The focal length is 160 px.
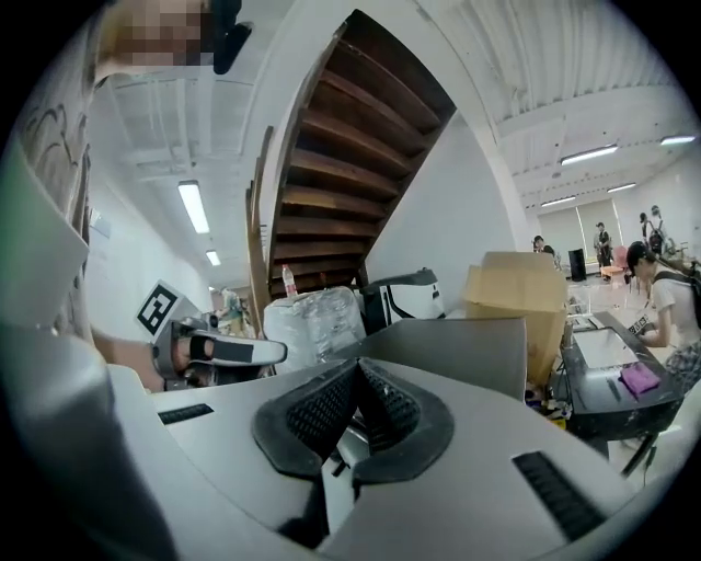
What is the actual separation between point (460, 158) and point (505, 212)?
0.625m

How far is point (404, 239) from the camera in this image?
1.731 meters

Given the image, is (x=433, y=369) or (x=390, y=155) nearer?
(x=433, y=369)

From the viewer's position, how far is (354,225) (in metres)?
1.729

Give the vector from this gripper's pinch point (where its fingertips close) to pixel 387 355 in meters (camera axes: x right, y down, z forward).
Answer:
(0.105, 0.197, 0.416)

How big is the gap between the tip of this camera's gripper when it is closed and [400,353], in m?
0.479

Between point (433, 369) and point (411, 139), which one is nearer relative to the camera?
point (433, 369)

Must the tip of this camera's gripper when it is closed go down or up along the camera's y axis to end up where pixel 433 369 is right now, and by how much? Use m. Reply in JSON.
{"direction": "down", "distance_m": 0.183}

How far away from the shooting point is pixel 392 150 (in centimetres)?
122.9

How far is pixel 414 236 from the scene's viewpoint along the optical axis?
1.640m

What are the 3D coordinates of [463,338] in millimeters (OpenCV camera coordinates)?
(367, 198, 501)

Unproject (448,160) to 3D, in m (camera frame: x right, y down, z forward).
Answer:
(0.839, -1.121, 1.221)

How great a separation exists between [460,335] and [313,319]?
0.692 m

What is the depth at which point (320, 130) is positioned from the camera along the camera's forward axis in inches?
31.96

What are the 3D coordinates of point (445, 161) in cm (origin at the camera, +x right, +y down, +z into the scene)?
(81.4, -111.9, 124.1)

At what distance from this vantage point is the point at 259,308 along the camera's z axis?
1472mm

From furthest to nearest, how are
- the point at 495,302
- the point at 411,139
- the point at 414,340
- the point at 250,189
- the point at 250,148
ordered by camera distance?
the point at 250,189 > the point at 411,139 > the point at 250,148 > the point at 495,302 > the point at 414,340

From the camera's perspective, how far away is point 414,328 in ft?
2.333

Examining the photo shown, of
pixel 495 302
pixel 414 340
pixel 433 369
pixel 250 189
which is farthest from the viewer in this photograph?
pixel 250 189

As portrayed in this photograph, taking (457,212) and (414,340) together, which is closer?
(414,340)

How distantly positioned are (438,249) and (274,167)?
1592 mm

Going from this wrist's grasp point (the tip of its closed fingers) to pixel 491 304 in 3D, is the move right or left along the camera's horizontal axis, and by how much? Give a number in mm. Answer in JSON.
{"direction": "right", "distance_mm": 681}

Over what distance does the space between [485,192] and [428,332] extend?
133.2cm

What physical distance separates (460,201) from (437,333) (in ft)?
4.217

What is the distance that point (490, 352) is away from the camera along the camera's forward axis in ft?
1.215

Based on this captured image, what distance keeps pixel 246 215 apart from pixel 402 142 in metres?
1.676

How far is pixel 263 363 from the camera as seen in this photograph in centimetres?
13.9
